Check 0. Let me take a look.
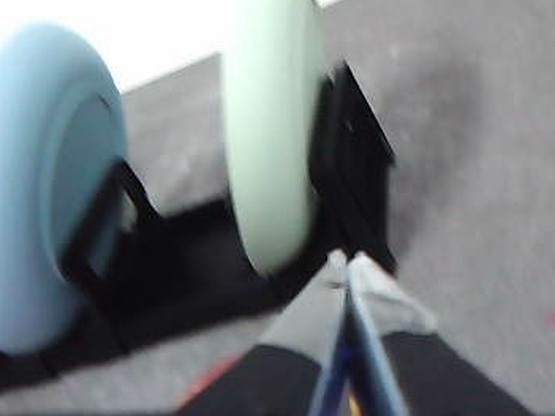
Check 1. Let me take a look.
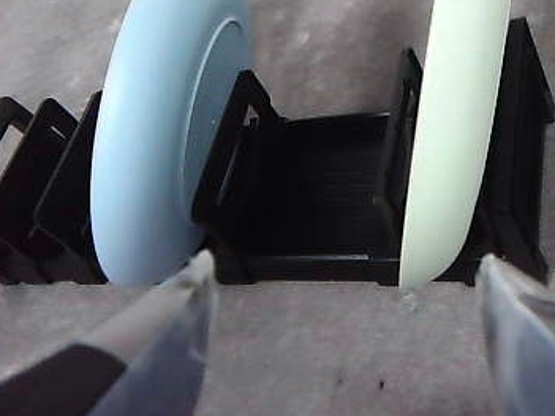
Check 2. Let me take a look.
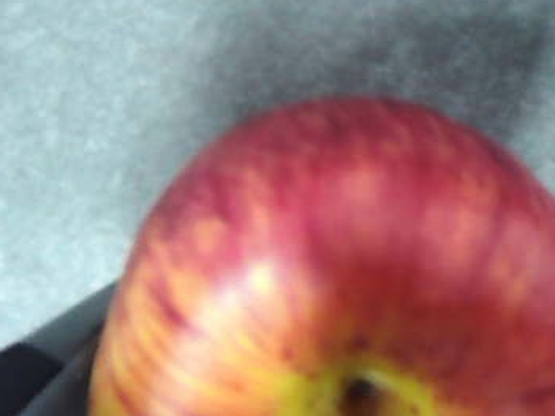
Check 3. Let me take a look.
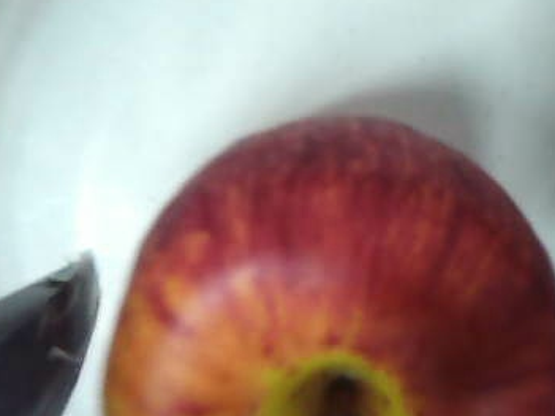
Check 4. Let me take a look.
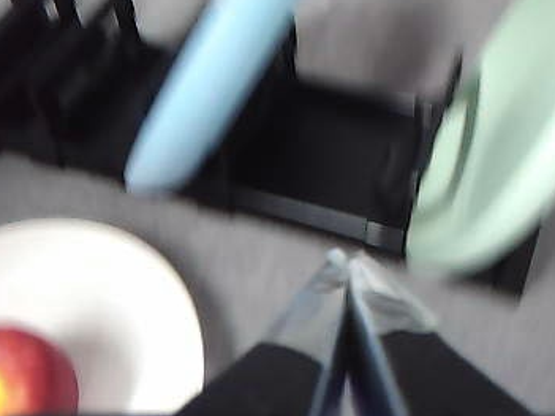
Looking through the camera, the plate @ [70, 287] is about 42.7 centimeters away.
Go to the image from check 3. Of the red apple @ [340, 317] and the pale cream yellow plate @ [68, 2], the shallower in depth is the red apple.
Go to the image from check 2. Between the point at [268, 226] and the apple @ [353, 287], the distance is 1.1 centimeters.
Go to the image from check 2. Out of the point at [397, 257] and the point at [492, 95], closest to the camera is the point at [397, 257].
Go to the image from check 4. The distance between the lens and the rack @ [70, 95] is 48.7 centimeters.
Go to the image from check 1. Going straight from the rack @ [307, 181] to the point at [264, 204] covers 3.3 centimeters.
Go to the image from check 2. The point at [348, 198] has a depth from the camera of 7.9 centimeters.
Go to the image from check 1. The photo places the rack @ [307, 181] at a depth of 47.4 centimeters.
